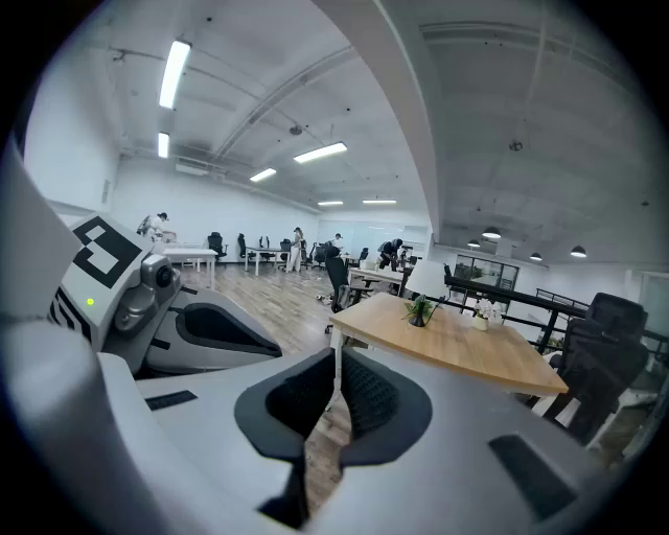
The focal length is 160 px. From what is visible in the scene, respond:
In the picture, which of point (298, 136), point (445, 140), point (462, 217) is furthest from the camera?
point (462, 217)

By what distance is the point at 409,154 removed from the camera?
3.349m

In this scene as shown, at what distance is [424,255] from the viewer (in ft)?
18.470

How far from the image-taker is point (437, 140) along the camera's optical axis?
2.498 meters

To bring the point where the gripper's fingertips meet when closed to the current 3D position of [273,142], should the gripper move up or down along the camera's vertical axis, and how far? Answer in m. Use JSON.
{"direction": "up", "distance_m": 3.633}

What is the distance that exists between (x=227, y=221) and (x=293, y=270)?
316.3 cm

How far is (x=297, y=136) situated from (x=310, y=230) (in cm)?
460.3

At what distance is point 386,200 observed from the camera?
5.118 meters

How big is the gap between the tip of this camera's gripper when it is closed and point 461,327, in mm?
1163

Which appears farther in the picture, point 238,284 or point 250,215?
point 250,215

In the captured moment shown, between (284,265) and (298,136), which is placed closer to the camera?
(298,136)

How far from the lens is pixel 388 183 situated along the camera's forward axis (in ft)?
17.183

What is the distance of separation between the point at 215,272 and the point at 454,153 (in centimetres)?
711.1

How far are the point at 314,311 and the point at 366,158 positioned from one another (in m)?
4.334

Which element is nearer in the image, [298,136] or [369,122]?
[369,122]

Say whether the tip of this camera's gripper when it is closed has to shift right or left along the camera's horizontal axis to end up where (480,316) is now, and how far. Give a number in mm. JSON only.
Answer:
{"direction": "right", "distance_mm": 970}

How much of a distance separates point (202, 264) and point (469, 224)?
11.085m

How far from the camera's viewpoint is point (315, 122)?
2.760m

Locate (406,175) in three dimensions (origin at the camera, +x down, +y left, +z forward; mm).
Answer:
(-3014, -2148, 4394)

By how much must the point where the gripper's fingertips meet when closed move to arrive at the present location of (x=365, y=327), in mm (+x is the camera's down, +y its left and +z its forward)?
(242, -142, 665)

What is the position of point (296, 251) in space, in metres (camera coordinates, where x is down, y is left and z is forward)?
(-0.639, 1.480, 5.430)

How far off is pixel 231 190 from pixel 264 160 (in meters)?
1.731

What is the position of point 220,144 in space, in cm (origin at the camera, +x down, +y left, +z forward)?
(-339.7, 322.0, 303.5)

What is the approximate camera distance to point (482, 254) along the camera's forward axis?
21.101ft

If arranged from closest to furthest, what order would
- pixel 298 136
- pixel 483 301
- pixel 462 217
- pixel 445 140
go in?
pixel 483 301 → pixel 445 140 → pixel 298 136 → pixel 462 217

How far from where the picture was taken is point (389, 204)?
6060 millimetres

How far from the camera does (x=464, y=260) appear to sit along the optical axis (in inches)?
272.56
